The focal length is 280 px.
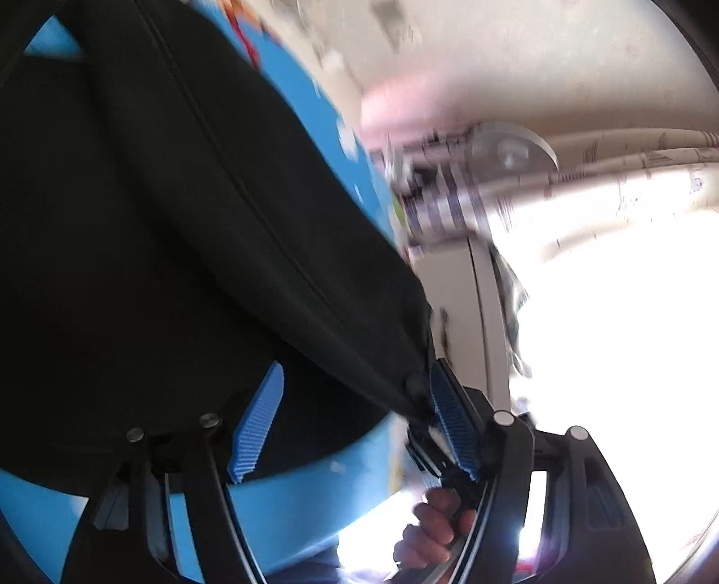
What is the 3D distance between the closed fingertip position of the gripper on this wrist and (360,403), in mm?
168

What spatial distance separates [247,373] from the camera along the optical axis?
16.5 centimetres

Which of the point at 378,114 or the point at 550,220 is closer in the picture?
the point at 550,220

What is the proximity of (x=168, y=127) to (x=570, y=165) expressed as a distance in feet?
2.777

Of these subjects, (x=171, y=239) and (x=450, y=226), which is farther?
(x=450, y=226)

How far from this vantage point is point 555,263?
23.93 inches

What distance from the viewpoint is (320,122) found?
1.135 feet

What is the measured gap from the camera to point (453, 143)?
718 millimetres

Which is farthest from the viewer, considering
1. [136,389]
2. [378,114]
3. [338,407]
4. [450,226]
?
[378,114]

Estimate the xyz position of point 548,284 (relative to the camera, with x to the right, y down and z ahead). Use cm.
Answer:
(49.8, -3.2, 60.2)

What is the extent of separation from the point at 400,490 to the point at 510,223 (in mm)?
647

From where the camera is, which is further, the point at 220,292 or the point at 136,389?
the point at 220,292

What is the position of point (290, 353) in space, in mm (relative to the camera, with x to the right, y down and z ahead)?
(-52, 43, 204)

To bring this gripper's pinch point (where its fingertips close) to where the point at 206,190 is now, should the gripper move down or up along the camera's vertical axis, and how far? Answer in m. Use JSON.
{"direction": "up", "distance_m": 0.098}

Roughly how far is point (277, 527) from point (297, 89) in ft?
1.636

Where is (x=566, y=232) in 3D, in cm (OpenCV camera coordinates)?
(57.7, -17.5, 59.6)

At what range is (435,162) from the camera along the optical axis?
78.4 centimetres

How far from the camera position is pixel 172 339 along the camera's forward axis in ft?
0.408

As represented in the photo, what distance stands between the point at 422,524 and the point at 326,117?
51.9 centimetres

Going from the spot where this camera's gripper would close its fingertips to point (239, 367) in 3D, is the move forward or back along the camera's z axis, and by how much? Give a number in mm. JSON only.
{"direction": "forward", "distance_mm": 30}

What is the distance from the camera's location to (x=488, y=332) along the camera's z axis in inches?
18.12

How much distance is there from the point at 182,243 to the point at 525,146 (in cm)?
82.4

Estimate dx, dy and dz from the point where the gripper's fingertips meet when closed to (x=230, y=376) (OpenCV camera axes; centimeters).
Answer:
(-7.8, 1.5, 2.3)

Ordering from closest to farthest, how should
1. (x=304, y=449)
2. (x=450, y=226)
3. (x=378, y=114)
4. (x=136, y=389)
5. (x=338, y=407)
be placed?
1. (x=136, y=389)
2. (x=304, y=449)
3. (x=338, y=407)
4. (x=450, y=226)
5. (x=378, y=114)

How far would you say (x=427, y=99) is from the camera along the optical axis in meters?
0.695

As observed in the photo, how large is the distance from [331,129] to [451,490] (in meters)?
0.484

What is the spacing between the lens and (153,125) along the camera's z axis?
10.5 cm
